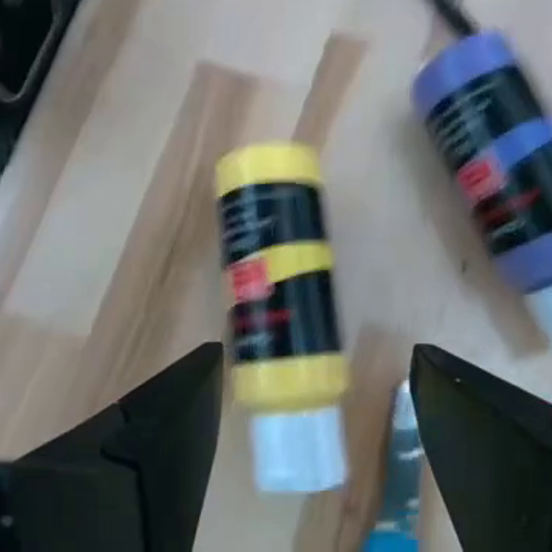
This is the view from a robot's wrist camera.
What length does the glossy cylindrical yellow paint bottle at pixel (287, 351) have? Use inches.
It comes to about 3.9 in.
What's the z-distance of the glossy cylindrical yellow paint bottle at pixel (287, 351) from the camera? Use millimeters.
It's 137 mm away.
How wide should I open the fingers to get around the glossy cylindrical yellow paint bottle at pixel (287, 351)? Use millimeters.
30 mm or so.
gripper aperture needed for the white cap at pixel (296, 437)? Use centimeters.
Maybe 2.5 cm.
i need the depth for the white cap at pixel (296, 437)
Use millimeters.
The depth is 139 mm.
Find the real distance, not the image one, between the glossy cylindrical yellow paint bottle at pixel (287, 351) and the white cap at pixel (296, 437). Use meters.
About 0.025 m apart.
